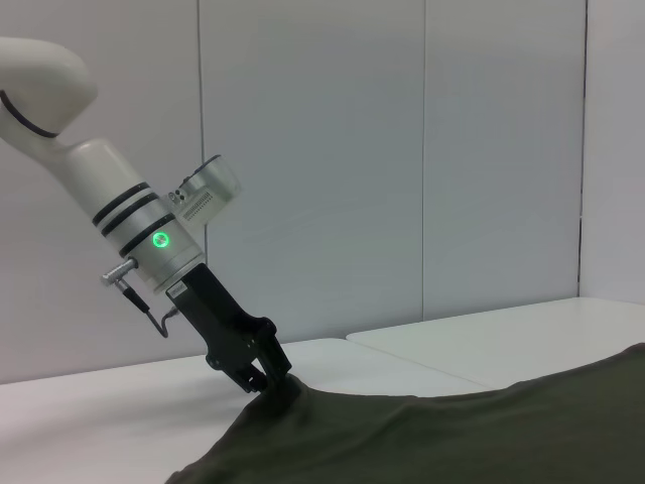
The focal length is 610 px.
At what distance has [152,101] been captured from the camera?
2.607ft

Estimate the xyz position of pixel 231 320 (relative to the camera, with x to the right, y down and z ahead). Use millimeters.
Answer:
(-92, 72, 575)

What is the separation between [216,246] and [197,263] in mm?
287

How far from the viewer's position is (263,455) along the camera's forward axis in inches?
18.87

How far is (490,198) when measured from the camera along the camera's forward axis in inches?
44.57

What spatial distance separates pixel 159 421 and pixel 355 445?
207 mm

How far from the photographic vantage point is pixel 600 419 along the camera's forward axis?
565 mm

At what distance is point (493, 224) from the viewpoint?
3.749ft

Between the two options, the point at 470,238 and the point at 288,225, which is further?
the point at 470,238

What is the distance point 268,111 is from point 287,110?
0.031 metres

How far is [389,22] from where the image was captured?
3.215 feet

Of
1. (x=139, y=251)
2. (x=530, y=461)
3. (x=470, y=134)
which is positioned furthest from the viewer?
(x=470, y=134)

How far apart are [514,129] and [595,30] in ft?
0.916

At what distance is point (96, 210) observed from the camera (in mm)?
546

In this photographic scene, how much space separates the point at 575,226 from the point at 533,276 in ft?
0.497

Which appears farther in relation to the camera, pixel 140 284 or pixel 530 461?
pixel 140 284

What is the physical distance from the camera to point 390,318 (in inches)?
40.64

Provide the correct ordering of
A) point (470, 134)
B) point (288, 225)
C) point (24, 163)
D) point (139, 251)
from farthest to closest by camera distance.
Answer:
point (470, 134) > point (288, 225) > point (24, 163) > point (139, 251)

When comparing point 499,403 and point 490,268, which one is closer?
point 499,403

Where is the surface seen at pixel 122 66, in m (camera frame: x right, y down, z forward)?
(-0.258, -0.222, 0.772)

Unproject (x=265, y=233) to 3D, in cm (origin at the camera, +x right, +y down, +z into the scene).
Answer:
(-9.3, -1.4, 89.5)

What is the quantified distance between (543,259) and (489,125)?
0.983 ft

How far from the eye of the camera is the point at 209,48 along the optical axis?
82.9cm
